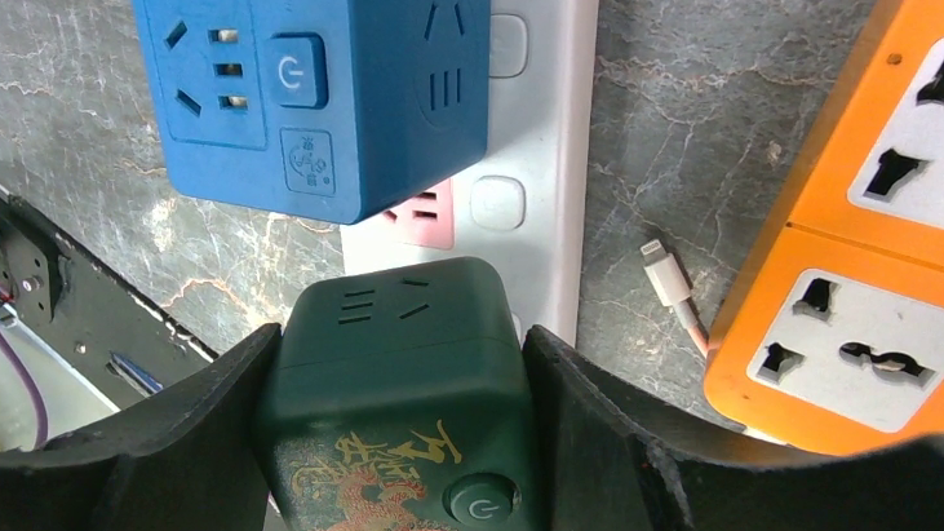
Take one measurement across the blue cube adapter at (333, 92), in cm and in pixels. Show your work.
Real size ≈ 8.0 cm
Edge pixels: (151, 92), (487, 92)
Size in the image = 487 - 151 = 336 px
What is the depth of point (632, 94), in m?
0.159
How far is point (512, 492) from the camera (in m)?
0.108
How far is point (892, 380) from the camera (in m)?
0.127
